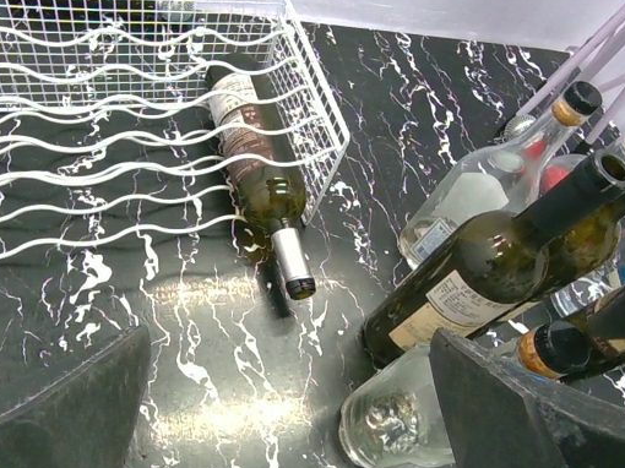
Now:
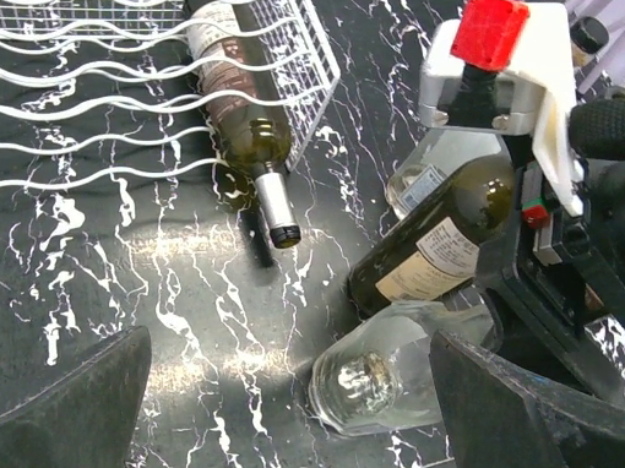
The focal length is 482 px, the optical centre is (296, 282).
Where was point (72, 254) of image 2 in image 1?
[99, 306]
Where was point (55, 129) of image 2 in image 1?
[87, 190]
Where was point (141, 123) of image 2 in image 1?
[166, 182]
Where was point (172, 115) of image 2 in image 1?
[194, 177]
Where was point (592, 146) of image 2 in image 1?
moved
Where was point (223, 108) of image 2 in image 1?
[242, 169]
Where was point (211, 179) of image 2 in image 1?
[230, 234]
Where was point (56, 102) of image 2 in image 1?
[89, 165]
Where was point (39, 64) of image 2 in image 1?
[75, 132]
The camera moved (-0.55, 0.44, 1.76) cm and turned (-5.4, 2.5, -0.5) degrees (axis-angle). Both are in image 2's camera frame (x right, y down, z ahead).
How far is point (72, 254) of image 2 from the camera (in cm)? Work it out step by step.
Match in image 1: (99, 306)
Lens distortion: small
Without the rotation = (99, 306) rotated by (5.4, -2.5, 0.5) degrees = (74, 259)
Disparity in y = 259 - 254 = 5 px, too small to triangulate
Depth ≈ 42.9 cm
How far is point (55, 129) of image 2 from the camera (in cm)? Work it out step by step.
Match in image 1: (87, 190)
Lens distortion: small
Without the rotation = (87, 190) rotated by (5.4, -2.5, 0.5) degrees = (57, 137)
Disparity in y = 137 - 129 = 8 px, too small to triangulate
Depth ≈ 46.8 cm
